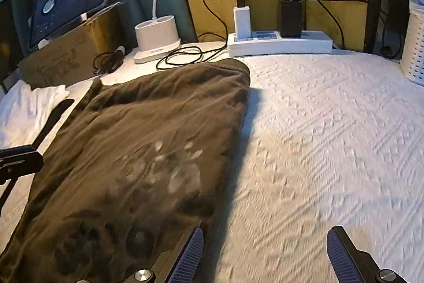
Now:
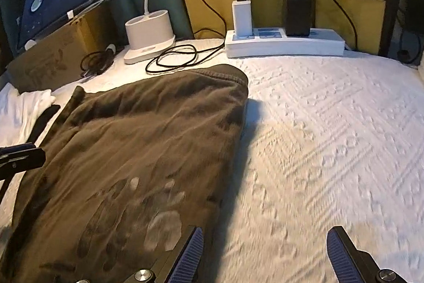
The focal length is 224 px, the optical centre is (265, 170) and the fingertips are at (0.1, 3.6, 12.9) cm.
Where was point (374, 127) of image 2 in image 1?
[357, 106]
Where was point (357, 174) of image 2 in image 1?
[342, 139]
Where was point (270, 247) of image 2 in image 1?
[272, 191]
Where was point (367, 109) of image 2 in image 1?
[351, 93]
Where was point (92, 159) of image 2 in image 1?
[115, 134]
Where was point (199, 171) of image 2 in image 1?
[213, 134]
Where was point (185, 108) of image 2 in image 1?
[199, 92]
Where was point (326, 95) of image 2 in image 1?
[315, 83]
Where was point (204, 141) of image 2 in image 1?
[217, 114]
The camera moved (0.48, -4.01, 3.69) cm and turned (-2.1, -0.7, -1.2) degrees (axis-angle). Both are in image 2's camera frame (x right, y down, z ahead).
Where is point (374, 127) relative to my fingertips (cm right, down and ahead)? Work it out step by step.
In image 1: (357, 106)
Lens distortion: too large to triangulate
Estimated depth ≈ 20.6 cm
Right of the camera ≈ 11.2 cm
Down from the camera ≈ -4.4 cm
From the fingertips = (right, down, depth) - fingertips = (11.2, -4.4, 20.6) - (0.1, 3.6, 12.9) = (11.1, -8.0, 7.7) cm
Would closing now pinch that exact spot? no
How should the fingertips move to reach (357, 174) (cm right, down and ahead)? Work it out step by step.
In image 1: (342, 139)
Lens distortion: small
With the camera's turn undone = (342, 139) rotated by (2.1, 0.7, 1.2) degrees = (346, 132)
Disparity in y = 132 - 174 = -42 px
Pixels from centre = 132 - 170 = -38 px
Depth = (focal length · move down - pixels from centre · move ahead) / disparity = (224 · (-4.01) - (-38) · 3.69) / (-42) = (-898.24 - (-140.22)) / (-42) = -758.02 / (-42) = 18.0 cm
Right of the camera ≈ 7.9 cm
Down from the camera ≈ 0.4 cm
From the fingertips = (right, down, depth) - fingertips = (7.9, 0.4, 18.0) - (0.1, 3.6, 12.9) = (7.8, -3.2, 5.1) cm
Would closing now pinch that exact spot? no
